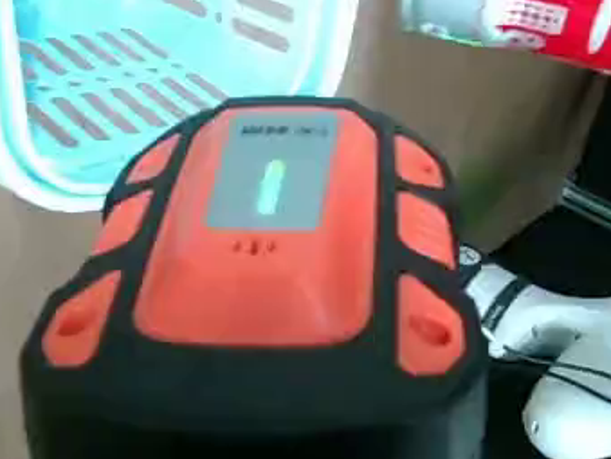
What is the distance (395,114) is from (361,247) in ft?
2.59

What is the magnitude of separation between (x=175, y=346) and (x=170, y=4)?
0.47m

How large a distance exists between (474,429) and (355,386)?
0.01 m

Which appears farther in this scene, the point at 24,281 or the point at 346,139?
the point at 24,281

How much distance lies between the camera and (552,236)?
4.698ft

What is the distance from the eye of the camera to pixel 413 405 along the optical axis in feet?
0.23

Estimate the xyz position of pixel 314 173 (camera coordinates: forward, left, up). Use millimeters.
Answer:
(103, -1, 8)

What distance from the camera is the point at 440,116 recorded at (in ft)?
3.10

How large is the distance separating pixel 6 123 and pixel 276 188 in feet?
0.78

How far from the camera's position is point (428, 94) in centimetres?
89.4

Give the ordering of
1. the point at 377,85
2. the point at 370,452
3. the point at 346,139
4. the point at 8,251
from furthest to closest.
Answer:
1. the point at 377,85
2. the point at 8,251
3. the point at 346,139
4. the point at 370,452

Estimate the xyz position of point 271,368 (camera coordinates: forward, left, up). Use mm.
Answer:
(75, 4, -15)

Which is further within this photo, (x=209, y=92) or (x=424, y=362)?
(x=209, y=92)

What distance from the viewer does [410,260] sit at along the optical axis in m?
0.09

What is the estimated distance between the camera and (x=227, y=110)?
0.12 m

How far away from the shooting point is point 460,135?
1.02 metres

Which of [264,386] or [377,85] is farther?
[377,85]

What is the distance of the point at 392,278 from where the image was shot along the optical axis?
0.284ft

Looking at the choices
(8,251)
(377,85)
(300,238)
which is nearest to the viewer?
(300,238)

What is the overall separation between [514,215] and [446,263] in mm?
1307

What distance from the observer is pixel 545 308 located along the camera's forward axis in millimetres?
878

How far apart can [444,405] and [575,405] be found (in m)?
0.77

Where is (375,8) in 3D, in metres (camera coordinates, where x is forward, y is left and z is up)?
(0.738, -0.073, 0.228)
